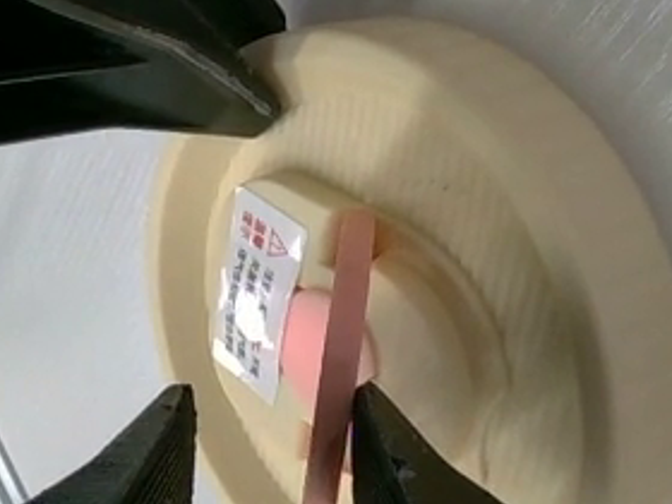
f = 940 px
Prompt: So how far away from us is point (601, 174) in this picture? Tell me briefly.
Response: The camera sees point (601, 174) at a depth of 13.7cm.

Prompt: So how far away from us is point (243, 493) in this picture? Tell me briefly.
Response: The camera sees point (243, 493) at a depth of 19.8cm.

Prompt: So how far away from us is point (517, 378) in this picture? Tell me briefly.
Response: The camera sees point (517, 378) at a depth of 14.5cm.

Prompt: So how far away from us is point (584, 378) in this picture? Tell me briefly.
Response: The camera sees point (584, 378) at a depth of 13.5cm.

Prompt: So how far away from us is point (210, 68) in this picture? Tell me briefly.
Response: The camera sees point (210, 68) at a depth of 14.6cm.

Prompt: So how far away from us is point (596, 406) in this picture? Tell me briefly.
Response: The camera sees point (596, 406) at a depth of 13.4cm.

